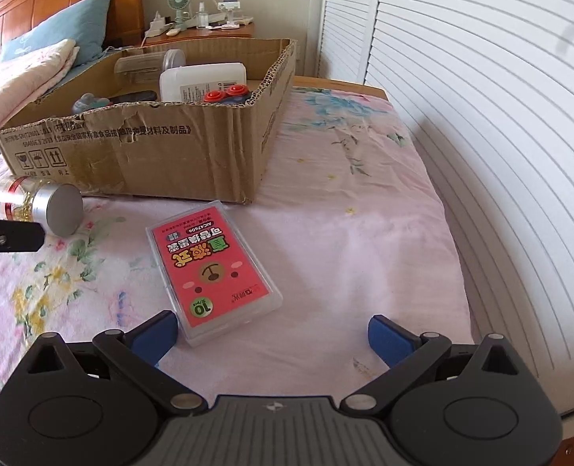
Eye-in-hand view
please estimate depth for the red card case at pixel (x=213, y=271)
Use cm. 16.2 cm, roughly.
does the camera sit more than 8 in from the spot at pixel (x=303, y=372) no
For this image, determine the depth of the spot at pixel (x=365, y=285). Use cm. Depth: 16.5 cm.
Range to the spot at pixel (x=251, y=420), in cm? Looks like 4.9 cm.
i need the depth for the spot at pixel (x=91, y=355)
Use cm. Roughly 7.0 cm.
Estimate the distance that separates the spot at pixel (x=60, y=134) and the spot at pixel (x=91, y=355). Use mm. Somewhere around 178 mm.
